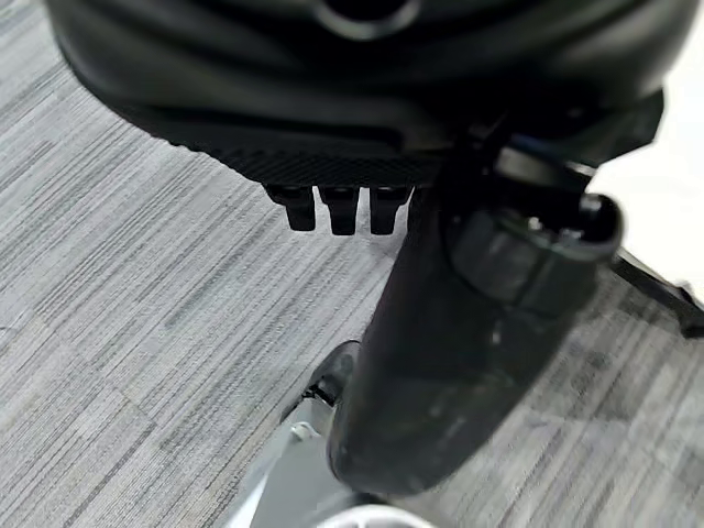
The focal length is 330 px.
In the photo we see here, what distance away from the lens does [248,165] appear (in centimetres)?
7.4

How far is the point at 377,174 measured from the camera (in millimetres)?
76

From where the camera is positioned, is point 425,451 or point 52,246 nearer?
point 425,451

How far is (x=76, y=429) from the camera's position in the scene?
551mm

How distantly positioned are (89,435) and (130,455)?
0.078 m

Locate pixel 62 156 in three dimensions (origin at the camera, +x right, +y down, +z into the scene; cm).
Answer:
(-59.6, -23.7, 64.4)

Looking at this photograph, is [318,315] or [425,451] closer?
[425,451]

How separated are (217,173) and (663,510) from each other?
101.3 centimetres

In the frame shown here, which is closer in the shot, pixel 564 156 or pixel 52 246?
pixel 564 156

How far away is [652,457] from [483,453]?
0.306 m

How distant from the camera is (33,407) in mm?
553

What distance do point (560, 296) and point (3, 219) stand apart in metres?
0.912

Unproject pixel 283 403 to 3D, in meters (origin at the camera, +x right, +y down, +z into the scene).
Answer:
(-0.147, 0.215, 0.575)

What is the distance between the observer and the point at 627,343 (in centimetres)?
63.2

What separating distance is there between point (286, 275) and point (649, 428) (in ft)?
2.334

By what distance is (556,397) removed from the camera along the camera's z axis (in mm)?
603

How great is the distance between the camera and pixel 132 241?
24.25 inches

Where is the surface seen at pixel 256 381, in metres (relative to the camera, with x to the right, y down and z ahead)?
(-0.195, 0.178, 0.580)

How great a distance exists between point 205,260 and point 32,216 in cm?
33.5

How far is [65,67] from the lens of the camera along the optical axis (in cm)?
69.0

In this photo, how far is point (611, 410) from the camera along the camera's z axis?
0.603 m
